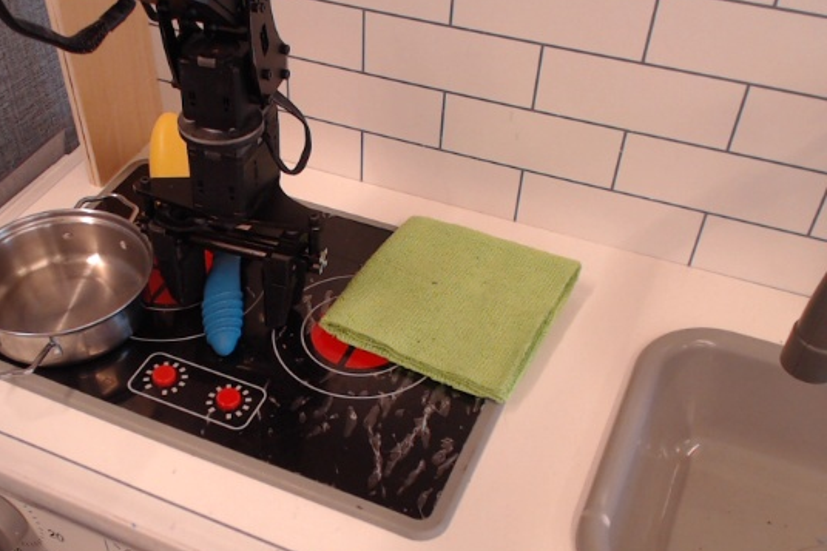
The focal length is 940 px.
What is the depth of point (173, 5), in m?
0.36
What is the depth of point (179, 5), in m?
0.36
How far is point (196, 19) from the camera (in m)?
0.38
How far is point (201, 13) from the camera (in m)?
0.36
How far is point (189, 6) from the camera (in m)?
0.35
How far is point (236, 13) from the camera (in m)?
0.37
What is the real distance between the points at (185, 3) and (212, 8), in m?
0.01
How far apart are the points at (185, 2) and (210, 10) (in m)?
0.01
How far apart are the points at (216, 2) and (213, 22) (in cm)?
2.3
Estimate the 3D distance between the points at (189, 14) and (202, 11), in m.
0.02
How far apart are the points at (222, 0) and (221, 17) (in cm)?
0.7
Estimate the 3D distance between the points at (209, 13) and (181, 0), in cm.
1.5
